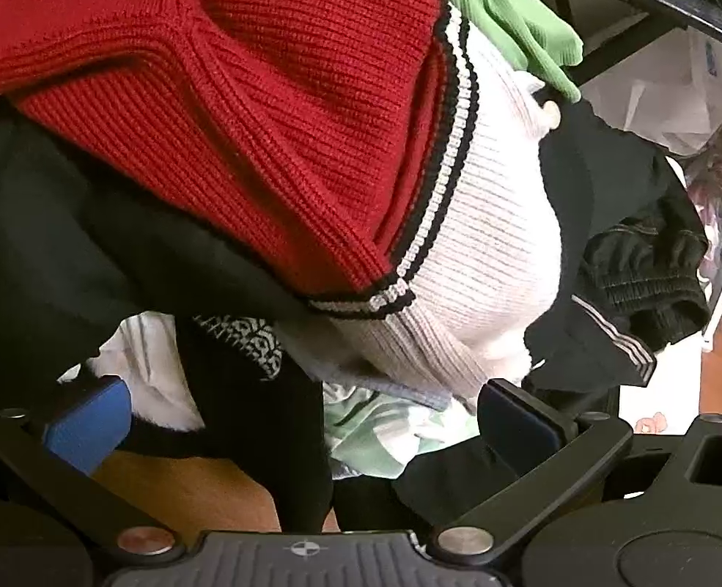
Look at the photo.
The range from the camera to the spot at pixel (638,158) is 476 millimetres.
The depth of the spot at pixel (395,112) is 249 millimetres.
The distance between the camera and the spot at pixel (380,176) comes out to 259 millimetres.
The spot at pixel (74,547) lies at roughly 55 millimetres from the camera.
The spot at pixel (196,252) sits 294 millimetres from the camera.
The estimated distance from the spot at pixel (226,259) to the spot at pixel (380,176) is 96 millimetres.
